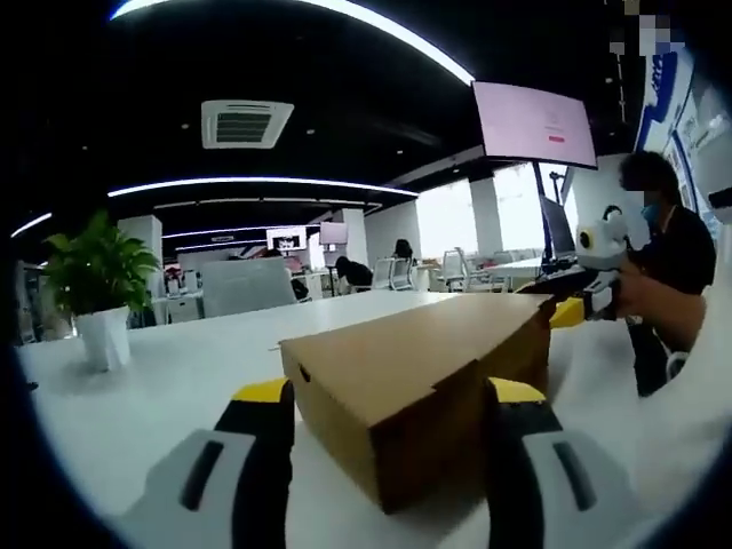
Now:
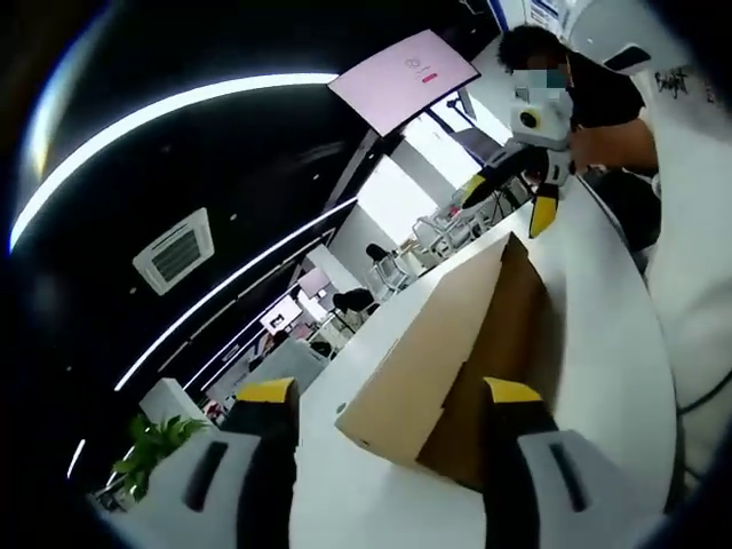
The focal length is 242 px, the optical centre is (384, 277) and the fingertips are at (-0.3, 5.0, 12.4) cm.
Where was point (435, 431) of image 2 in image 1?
[411, 408]
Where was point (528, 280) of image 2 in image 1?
[538, 349]
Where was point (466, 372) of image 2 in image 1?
[468, 372]
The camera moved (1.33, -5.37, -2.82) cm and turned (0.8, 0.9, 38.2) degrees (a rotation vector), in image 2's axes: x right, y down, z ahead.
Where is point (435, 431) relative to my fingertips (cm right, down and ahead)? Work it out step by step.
Match in image 1: (411, 408)
Lens distortion: too large to triangulate
Estimated depth ~ 12.4 cm
Right of the camera ~ 3.1 cm
Down from the camera ~ 9.4 cm
Offset = (right, down, depth) - fingertips = (3.1, 9.4, 12.4) - (-0.3, 5.0, 12.4) = (3.4, 4.4, 0.0) cm
Between the fingers? no
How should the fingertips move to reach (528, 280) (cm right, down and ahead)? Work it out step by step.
Match in image 1: (538, 349)
Lens distortion: too large to triangulate
Estimated depth ~ 27.1 cm
Right of the camera ~ 18.6 cm
Down from the camera ~ 0.4 cm
Offset = (right, down, depth) - fingertips = (18.6, 0.4, 27.1) - (-0.3, 5.0, 12.4) = (18.9, -4.6, 14.7) cm
Between the fingers? no
